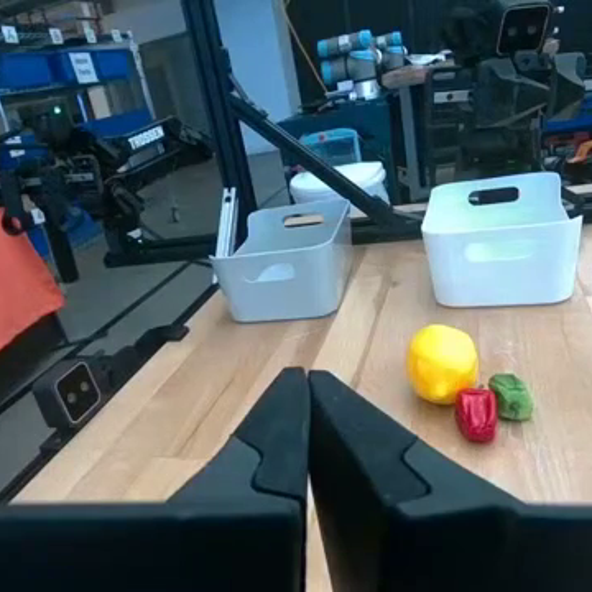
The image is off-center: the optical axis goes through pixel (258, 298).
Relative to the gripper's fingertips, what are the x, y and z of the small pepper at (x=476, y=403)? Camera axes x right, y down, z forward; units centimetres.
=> 13.0, 5.1, 23.9
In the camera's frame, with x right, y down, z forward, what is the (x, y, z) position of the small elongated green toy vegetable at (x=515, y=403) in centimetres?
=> 16.8, 7.0, 35.0
